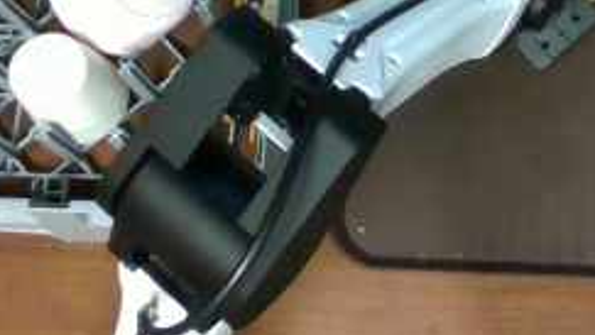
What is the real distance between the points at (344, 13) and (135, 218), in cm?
13.7
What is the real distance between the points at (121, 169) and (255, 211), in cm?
6.9
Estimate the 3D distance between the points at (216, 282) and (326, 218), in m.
0.057
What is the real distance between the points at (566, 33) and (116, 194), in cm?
41.0
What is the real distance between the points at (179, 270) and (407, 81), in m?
0.142
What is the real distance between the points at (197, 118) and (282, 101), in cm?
4.3
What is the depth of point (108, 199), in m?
0.515
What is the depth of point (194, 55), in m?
0.500
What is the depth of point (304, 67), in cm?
50.7
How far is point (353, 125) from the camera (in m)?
0.485
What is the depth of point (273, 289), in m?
0.521
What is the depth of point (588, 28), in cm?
83.1
